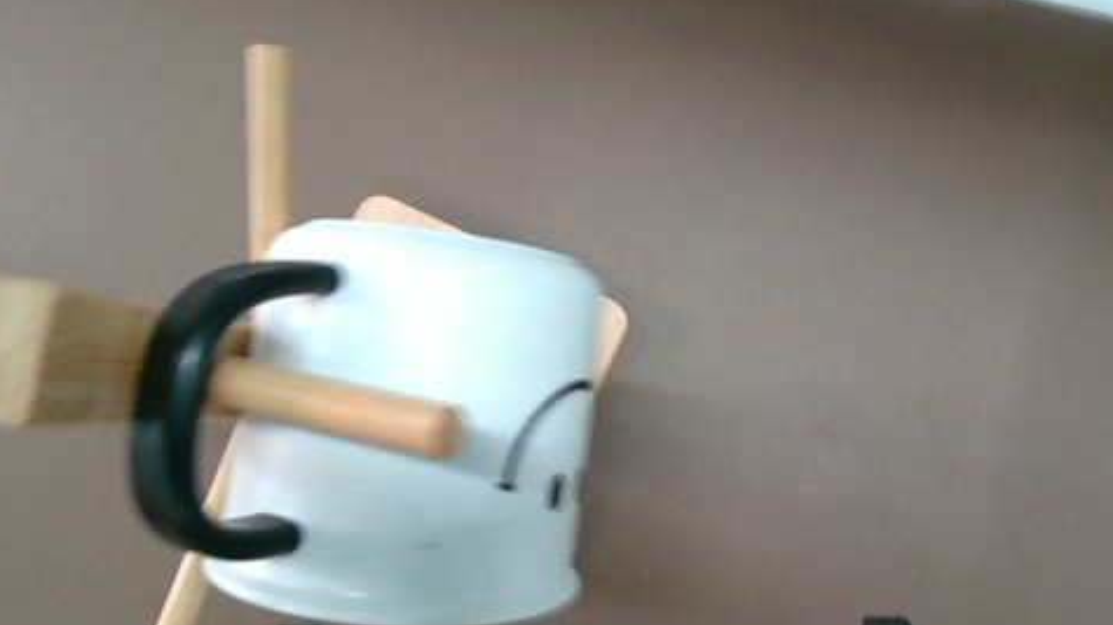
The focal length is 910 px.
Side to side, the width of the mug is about 4.2 inches.
